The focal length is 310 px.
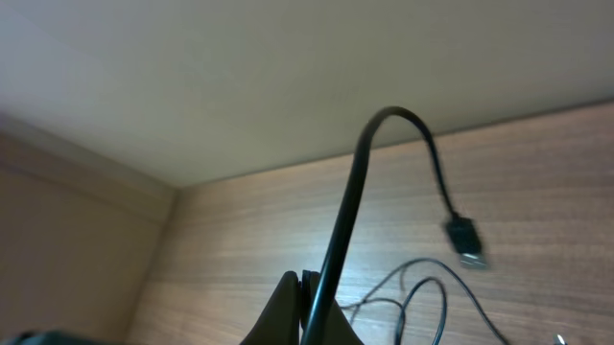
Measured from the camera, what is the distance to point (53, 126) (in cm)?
71.7

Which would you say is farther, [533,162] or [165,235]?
[165,235]

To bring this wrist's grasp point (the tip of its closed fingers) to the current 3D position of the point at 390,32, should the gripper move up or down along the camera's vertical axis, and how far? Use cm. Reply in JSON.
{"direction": "up", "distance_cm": 18.8}

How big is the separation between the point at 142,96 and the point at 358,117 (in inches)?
14.63

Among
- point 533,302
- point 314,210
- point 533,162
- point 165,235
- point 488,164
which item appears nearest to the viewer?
point 533,302

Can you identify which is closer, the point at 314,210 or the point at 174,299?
the point at 314,210

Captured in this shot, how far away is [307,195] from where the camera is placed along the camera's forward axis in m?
0.605

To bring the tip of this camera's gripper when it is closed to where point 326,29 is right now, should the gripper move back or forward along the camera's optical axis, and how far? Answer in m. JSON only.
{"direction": "forward", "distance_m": 0.254}

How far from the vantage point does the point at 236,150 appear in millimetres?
676

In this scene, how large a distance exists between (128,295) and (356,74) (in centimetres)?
84.6

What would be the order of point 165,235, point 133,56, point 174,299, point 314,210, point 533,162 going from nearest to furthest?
point 533,162, point 133,56, point 314,210, point 174,299, point 165,235

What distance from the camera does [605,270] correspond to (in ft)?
0.991

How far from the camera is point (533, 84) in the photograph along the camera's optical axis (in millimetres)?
369

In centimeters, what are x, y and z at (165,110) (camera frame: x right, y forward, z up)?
(-25.4, 56.9, 11.3)

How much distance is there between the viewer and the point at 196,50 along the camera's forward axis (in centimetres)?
41.5

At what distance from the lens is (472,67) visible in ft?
1.189

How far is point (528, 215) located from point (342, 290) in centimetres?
26.6

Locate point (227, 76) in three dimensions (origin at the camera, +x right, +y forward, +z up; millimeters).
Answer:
(-111, 452, 139)

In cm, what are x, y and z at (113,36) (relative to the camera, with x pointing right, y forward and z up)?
(-25.6, 41.5, 18.2)

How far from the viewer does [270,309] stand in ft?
0.224

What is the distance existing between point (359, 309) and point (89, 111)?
2.055 feet

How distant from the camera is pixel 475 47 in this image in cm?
33.7

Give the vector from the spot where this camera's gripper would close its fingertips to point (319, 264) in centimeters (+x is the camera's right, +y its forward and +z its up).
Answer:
(2.7, 42.4, -12.1)

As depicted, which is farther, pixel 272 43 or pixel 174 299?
pixel 174 299

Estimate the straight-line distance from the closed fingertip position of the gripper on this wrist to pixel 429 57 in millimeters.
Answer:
347

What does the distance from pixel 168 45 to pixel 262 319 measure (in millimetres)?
438

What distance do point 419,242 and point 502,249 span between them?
99 millimetres
